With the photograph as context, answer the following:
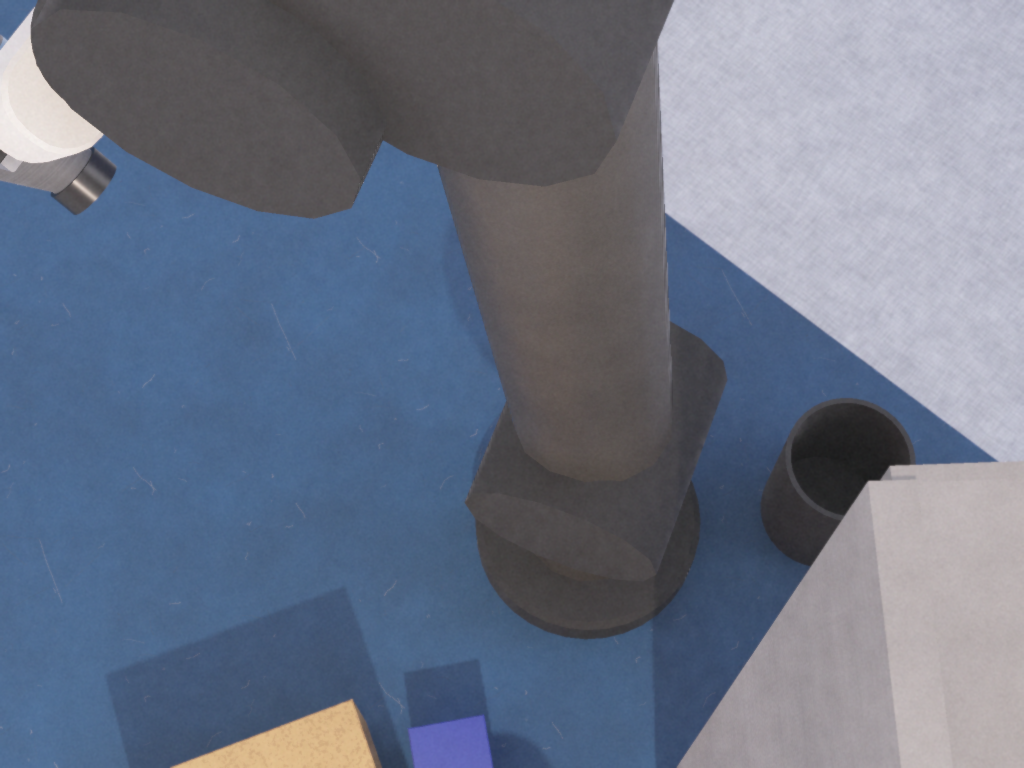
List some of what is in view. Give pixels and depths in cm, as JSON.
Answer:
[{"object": "mug", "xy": [828, 472], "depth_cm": 102.1}]

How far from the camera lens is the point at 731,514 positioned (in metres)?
1.017

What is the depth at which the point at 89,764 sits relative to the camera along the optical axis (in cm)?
96.8

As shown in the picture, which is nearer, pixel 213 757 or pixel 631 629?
pixel 213 757

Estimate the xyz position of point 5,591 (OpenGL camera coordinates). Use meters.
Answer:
(-0.309, -0.127, -1.004)

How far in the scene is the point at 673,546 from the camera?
97.4 cm

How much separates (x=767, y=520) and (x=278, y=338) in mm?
331

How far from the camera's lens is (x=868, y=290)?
1.954 meters

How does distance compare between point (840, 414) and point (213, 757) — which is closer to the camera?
point (213, 757)

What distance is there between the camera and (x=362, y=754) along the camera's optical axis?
34.76 inches

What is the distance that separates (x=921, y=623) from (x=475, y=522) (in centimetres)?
64.2

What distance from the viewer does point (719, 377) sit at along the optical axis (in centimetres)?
83.7

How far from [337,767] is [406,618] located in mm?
135

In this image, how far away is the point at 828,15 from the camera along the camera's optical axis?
2086 millimetres

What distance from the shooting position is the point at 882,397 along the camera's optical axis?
1042 mm

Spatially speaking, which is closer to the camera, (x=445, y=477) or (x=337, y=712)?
(x=337, y=712)

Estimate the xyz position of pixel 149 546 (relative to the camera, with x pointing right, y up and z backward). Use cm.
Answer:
(-22.3, -10.0, -101.3)

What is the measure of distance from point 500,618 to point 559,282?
448 mm
